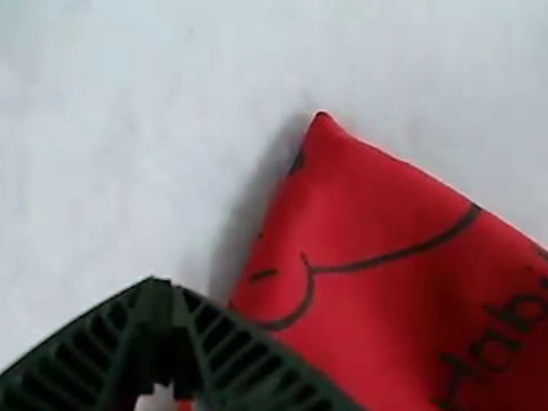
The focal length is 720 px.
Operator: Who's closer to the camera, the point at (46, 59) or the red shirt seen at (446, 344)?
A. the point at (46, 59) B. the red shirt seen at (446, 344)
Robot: A.
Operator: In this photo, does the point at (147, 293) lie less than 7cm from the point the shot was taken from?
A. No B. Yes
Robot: A.
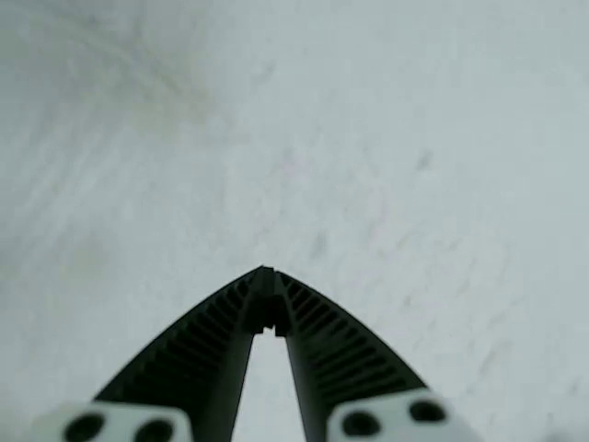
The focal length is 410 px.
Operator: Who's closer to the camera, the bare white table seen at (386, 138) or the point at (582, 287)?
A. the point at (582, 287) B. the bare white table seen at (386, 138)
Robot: B.
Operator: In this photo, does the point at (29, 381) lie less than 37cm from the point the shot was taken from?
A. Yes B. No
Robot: A.
